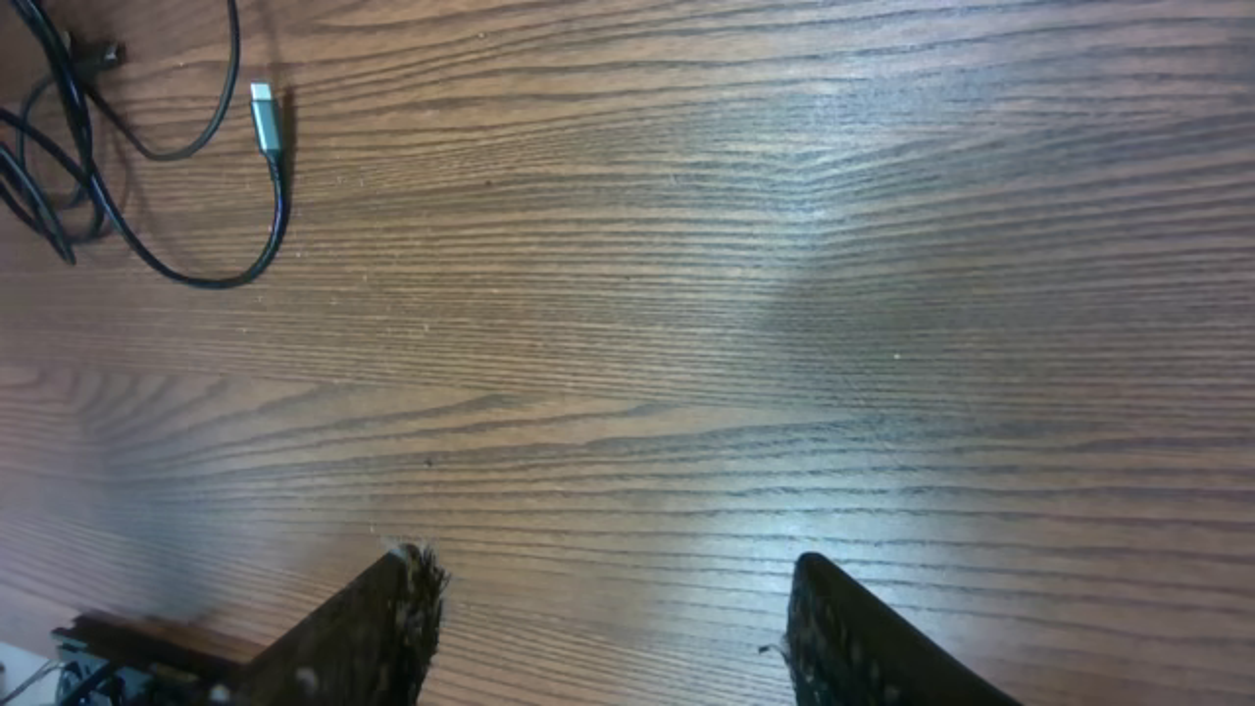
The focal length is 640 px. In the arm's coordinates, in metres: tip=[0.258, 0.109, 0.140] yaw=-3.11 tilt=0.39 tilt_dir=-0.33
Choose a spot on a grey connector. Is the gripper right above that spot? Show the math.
Grey connector: at (263, 100)
Where the gripper would land: (773, 334)
Gap right in the picture ≈ -0.227 m
Gap up in the picture ≈ 0.085 m
Picture right, in the arm's axes = (cos(yaw), sin(yaw)) = (cos(-3.11), sin(-3.11)) = (-1.000, -0.032)
Picture up, in the arm's axes = (-sin(yaw), cos(yaw)) = (0.032, -1.000)
Move = gap right × picture right + gap up × picture up = -0.227 × (-1.000, -0.032) + 0.085 × (0.032, -1.000) = (0.230, -0.078) m
New position = tip + move = (0.258, 0.109) + (0.230, -0.078) = (0.488, 0.031) m
Length of the move = √(0.230² + (-0.078)²) = 0.243 m
Lined up (within 0.02 m)? 0.243 ≥ 0.02, so no
